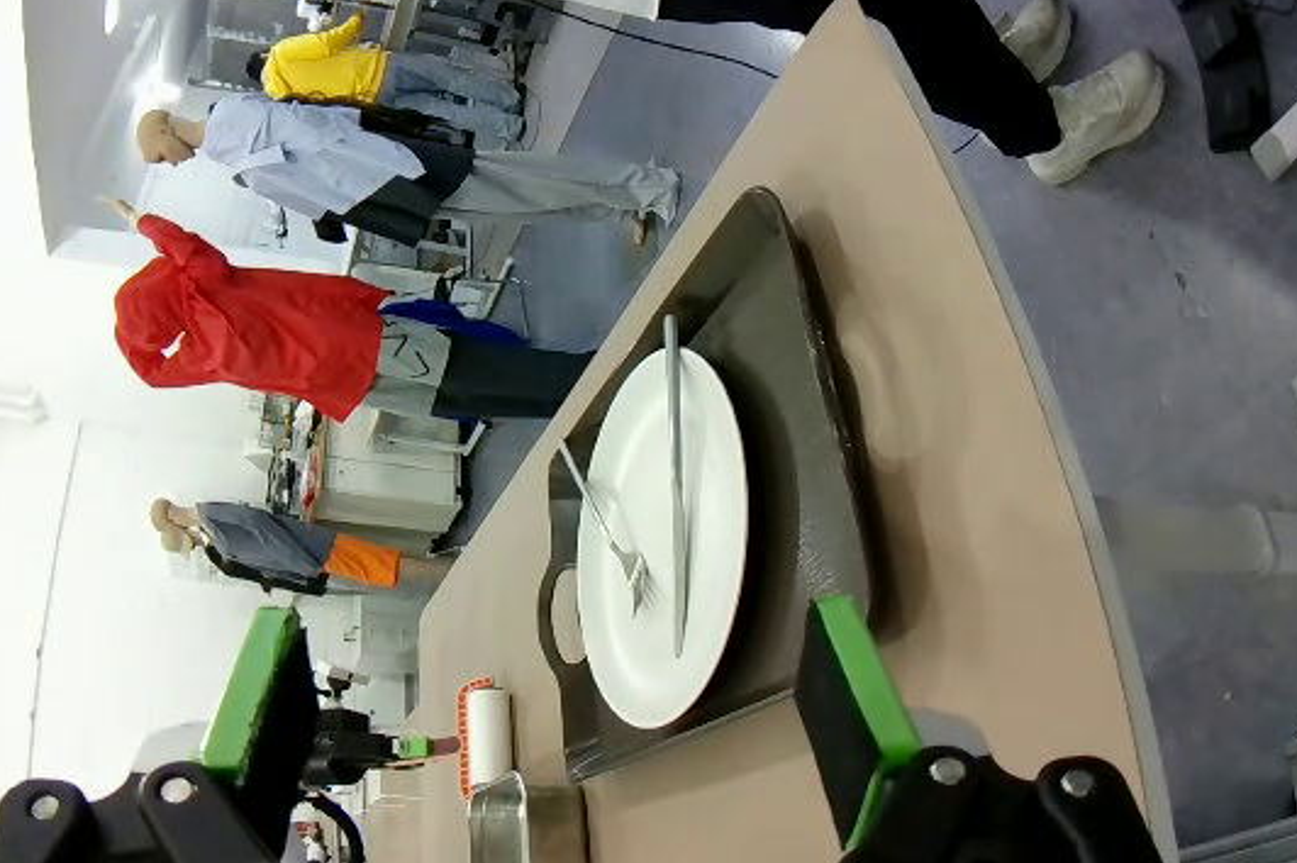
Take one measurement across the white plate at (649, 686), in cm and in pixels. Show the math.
Real size ≈ 25.0 cm
Opposite edges: (663, 354), (663, 722)
Size in the image = 722 − 354 = 368 px
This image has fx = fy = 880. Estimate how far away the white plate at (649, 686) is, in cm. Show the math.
Distance = focal length × real size ÷ size in the image = 880 × 25.0 ÷ 368 = 59.8 cm
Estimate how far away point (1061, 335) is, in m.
1.293
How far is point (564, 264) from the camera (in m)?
3.692
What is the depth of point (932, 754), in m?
0.094
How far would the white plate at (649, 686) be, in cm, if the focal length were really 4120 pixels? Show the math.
Distance = focal length × real size ÷ size in the image = 4120 × 25.0 ÷ 368 = 279.9 cm
